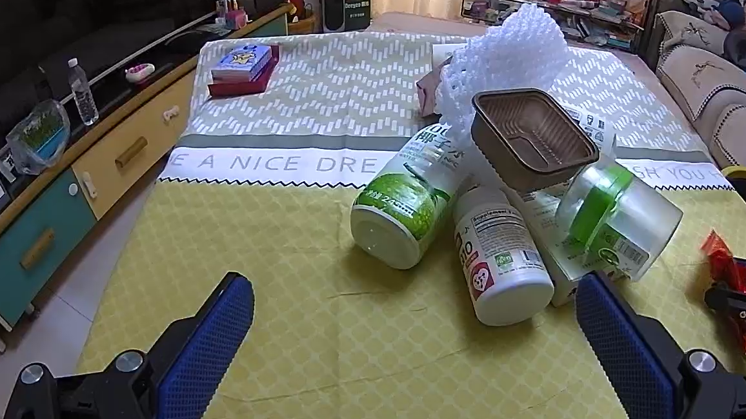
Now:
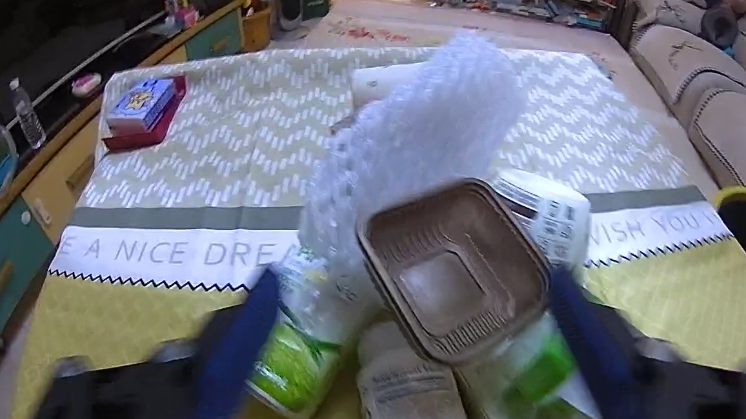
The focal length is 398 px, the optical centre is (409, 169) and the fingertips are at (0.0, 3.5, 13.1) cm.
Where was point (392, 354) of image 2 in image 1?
[485, 204]
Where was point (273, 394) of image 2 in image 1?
[403, 221]
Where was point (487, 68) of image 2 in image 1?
[545, 27]
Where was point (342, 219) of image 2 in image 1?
[458, 99]
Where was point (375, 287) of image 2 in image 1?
[479, 148]
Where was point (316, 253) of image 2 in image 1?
[431, 135]
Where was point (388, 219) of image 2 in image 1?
[488, 103]
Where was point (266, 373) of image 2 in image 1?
[398, 207]
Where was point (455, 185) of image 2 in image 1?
[529, 90]
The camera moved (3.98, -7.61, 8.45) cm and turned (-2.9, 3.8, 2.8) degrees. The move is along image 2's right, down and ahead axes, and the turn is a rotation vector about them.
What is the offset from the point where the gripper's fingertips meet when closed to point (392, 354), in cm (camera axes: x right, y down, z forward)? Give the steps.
Same point in image 1: (485, 204)
Lens distortion: too large to triangulate
Estimated depth ≈ 16.5 cm
Right of the camera ≈ -0.8 cm
Down from the camera ≈ 8.3 cm
Offset = (right, down, depth) - fingertips = (-0.8, 8.3, 16.5) - (0.0, 3.5, 13.1) = (-0.8, 4.8, 3.4) cm
Between the fingers? no
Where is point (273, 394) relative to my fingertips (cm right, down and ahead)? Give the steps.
Same point in image 1: (403, 221)
Lens distortion: too large to triangulate
Estimated depth ≈ 14.2 cm
Right of the camera ≈ -5.7 cm
Down from the camera ≈ 9.6 cm
Offset = (right, down, depth) - fingertips = (-5.7, 9.6, 14.2) - (0.0, 3.5, 13.1) = (-5.7, 6.1, 1.1) cm
Between the fingers? no
